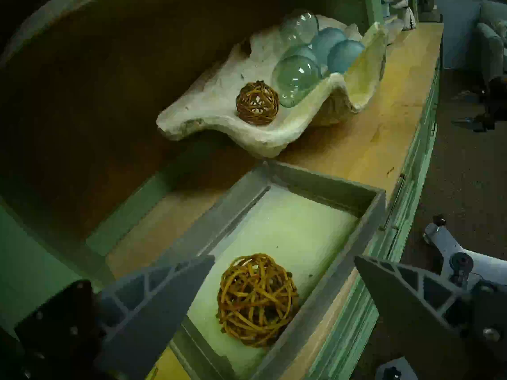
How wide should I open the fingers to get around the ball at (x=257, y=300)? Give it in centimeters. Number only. 7.4
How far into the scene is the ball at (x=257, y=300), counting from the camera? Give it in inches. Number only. 7.0
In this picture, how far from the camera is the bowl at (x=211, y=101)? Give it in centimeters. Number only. 39.3
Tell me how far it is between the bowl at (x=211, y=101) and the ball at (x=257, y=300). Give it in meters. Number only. 0.361
